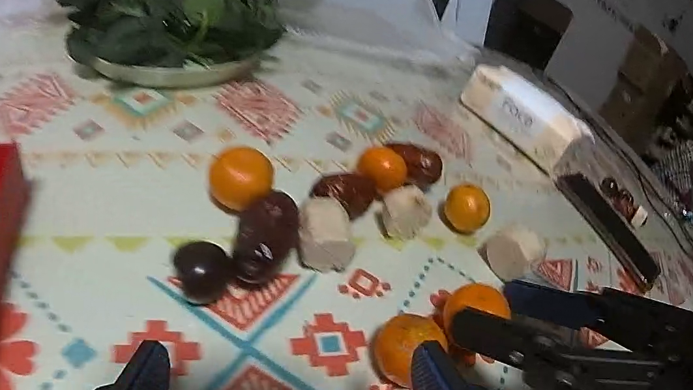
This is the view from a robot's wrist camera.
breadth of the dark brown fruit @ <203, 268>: 2.5 cm.
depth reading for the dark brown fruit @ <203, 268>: 17.0 cm.
